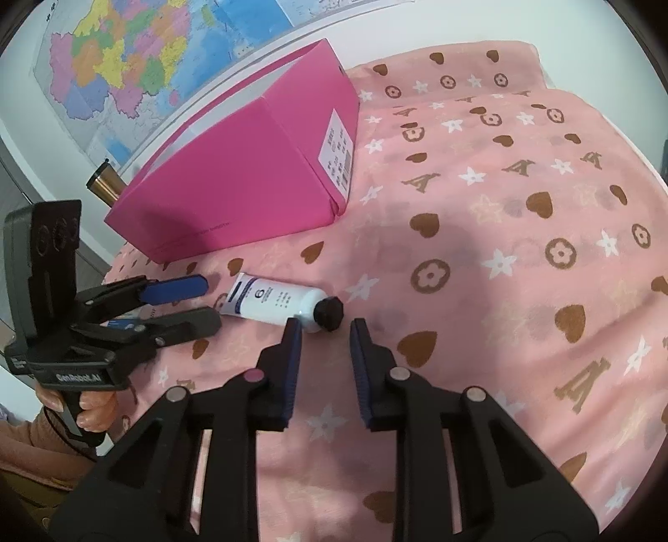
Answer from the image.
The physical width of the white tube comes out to 2.5 centimeters.
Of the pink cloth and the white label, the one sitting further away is the white label.
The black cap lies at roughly 12.5 centimeters from the camera.
